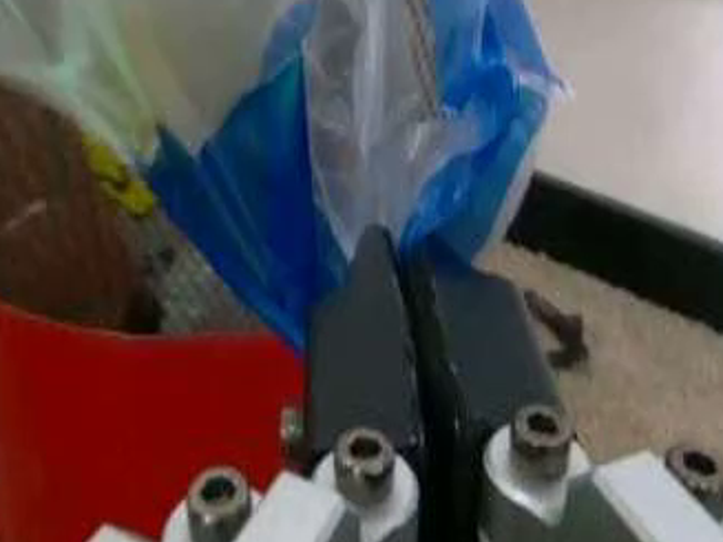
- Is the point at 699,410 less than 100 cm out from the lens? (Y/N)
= Y
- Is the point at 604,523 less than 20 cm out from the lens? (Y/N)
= Y
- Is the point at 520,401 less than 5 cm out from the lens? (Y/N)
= N
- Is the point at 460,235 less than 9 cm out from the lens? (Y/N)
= N
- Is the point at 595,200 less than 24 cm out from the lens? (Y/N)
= N
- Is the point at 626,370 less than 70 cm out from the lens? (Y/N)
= Y
